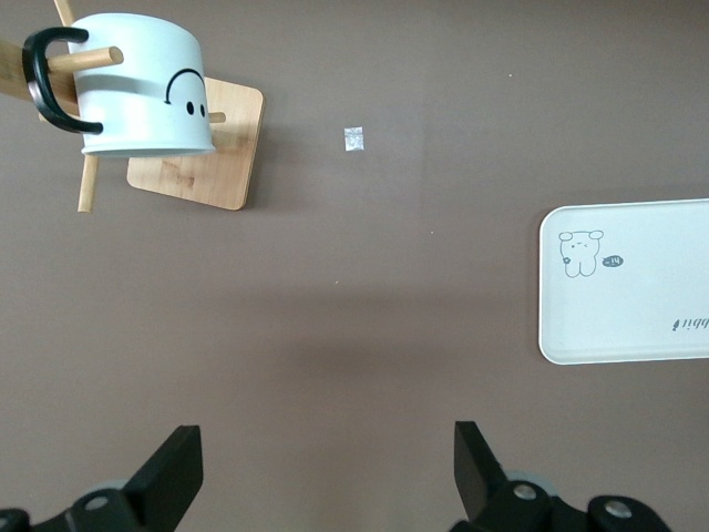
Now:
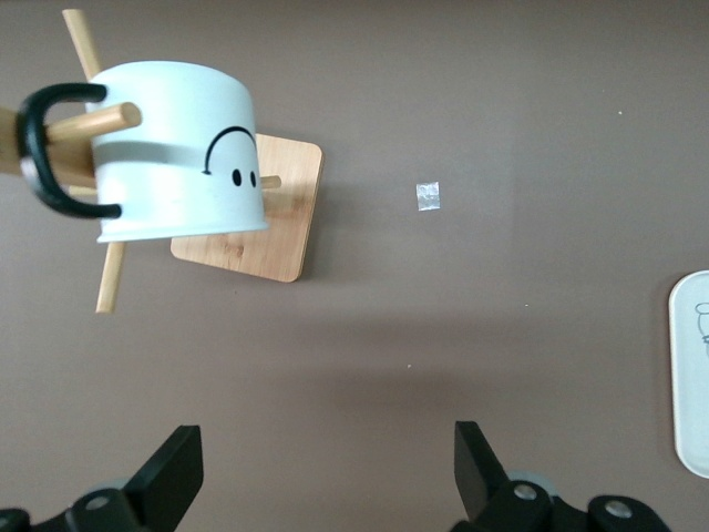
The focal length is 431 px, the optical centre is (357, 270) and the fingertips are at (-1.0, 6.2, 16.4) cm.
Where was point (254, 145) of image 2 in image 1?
[203, 85]
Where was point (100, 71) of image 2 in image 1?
[76, 18]
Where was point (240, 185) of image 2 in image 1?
[193, 114]
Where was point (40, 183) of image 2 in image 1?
[44, 102]
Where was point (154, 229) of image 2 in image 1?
[127, 143]
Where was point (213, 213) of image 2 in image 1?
[172, 133]
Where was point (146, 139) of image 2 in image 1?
[121, 74]
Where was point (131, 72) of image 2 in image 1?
[106, 21]
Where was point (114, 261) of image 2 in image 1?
[90, 173]
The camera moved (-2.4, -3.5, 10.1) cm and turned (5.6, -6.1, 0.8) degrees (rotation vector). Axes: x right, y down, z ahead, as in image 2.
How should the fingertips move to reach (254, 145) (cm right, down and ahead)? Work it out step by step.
Same point in image 1: (203, 85)
Lens distortion: small
Corrected for the turn = (203, 85) rotated by (-5.6, 6.1, -0.8) degrees = (255, 140)
Shift in y = 140 - 145 = -5 px, too small to triangulate
Depth by eye: about 25.2 cm
Right of the camera = (x - centre x) * depth / focal length = (254 - 357) * 25.2 / 431 = -6.0 cm
Down from the camera = (y - centre y) * depth / focal length = (145 - 270) * 25.2 / 431 = -7.3 cm
From the fingertips = (right, down, depth) - fingertips = (-6.0, -7.3, 25.2) - (-1.0, 6.2, 16.4) = (-5.0, -13.5, 8.8) cm
Would the fingertips close on that exact spot? no
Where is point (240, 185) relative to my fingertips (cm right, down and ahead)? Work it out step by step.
Same point in image 1: (193, 114)
Lens distortion: small
Corrected for the turn = (193, 114) rotated by (-5.6, 6.1, -0.8) degrees = (246, 166)
Shift in y = 166 - 185 = -19 px
Pixels from centre = 166 - 270 = -104 px
Depth = (focal length * move down - pixels from centre * move ahead) / shift = (431 * (-3.5) - (-104) * 10.1) / (-19) = (-1508.5 - (-1050.4)) / (-19) = -458.1 / (-19) = 24.1 cm
Right of the camera = (x - centre x) * depth / focal length = (240 - 357) * 24.1 / 431 = -6.5 cm
Down from the camera = (y - centre y) * depth / focal length = (185 - 270) * 24.1 / 431 = -4.8 cm
From the fingertips = (right, down, depth) - fingertips = (-6.5, -4.8, 24.1) - (-1.0, 6.2, 16.4) = (-5.5, -11.0, 7.7) cm
Would the fingertips close on that exact spot? no
